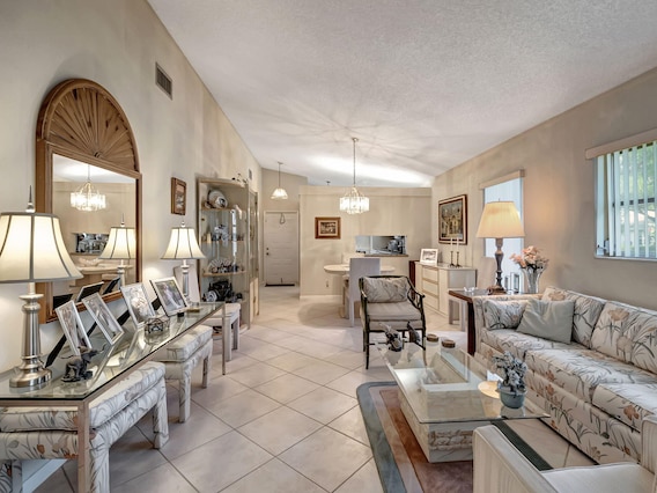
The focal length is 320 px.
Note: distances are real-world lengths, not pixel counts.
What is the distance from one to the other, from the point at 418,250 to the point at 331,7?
211 inches

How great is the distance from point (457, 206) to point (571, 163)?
96.7 inches

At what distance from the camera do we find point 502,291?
11.6 feet

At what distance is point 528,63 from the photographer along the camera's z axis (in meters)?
2.41

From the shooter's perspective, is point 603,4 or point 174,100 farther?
point 174,100

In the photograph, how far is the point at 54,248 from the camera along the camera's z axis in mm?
1328

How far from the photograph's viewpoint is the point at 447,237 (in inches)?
237

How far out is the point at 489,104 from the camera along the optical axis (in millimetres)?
3142

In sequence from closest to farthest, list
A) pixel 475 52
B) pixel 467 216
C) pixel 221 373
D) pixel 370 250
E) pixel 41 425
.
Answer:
pixel 41 425 < pixel 475 52 < pixel 221 373 < pixel 467 216 < pixel 370 250

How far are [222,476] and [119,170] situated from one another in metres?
2.05

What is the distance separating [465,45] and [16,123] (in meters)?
2.73

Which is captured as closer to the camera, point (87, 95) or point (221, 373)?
point (87, 95)

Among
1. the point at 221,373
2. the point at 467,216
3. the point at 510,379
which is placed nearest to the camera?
the point at 510,379

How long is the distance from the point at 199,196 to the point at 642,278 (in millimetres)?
4358

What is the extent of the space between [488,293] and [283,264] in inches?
246

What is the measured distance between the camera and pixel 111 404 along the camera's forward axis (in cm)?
155

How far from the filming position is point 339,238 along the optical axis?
6923 millimetres

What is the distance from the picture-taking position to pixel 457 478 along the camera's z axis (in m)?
1.66

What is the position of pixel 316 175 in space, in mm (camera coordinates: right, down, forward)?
(-308, -1840, 8287)

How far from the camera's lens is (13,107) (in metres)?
1.48

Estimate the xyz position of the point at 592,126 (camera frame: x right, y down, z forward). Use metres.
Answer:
(2.41, -1.09, 2.88)

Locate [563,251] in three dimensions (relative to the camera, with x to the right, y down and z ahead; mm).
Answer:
(2399, 53, 3224)

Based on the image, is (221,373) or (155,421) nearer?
(155,421)
